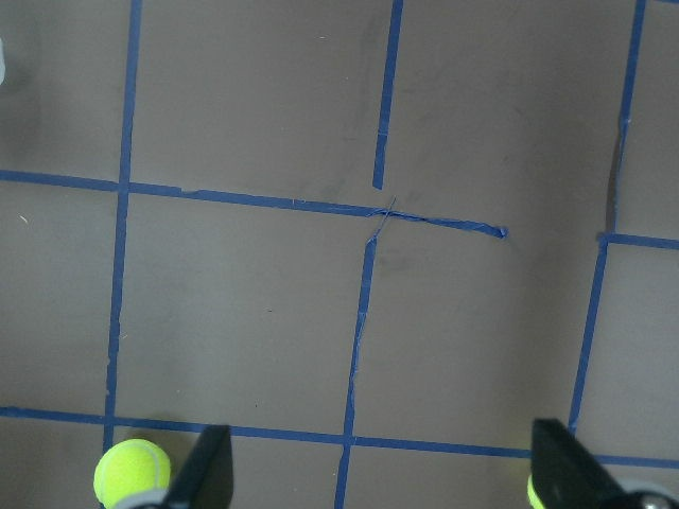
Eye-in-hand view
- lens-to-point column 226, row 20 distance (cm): 45.9
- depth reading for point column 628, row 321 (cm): 51.2
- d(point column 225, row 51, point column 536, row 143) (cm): 31.3
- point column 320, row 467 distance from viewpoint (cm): 51.7
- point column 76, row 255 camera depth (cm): 47.9
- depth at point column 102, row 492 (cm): 45.4
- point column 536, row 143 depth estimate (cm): 48.5
